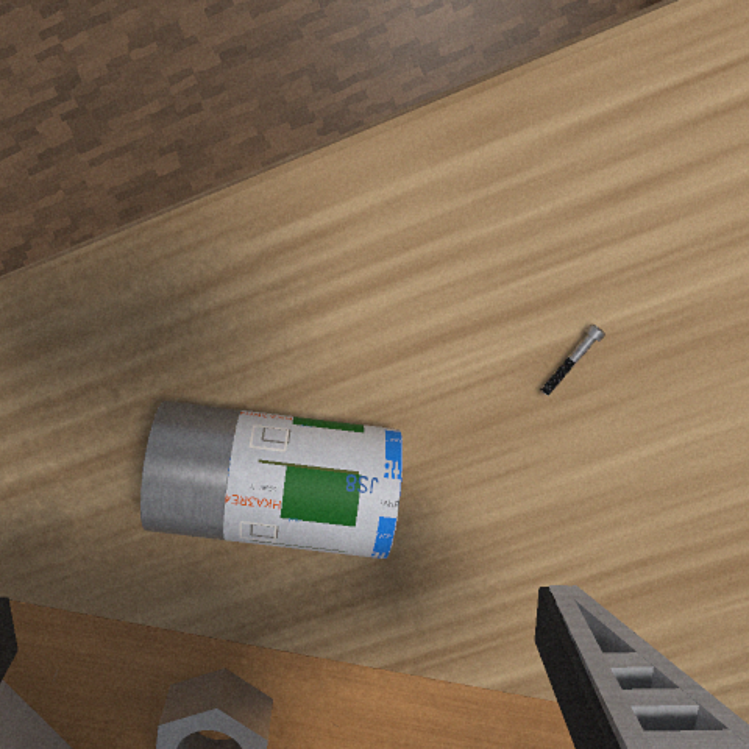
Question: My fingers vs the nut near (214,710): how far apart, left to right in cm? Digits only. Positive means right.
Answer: -2.3

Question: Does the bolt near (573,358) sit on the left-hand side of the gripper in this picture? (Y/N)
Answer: N

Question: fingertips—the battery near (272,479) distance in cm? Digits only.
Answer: 5.5

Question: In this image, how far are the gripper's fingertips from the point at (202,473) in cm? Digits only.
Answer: 5.9

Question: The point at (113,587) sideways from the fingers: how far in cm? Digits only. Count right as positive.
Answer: -5.4

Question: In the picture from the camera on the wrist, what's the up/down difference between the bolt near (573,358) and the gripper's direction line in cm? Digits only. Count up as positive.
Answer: +1.9

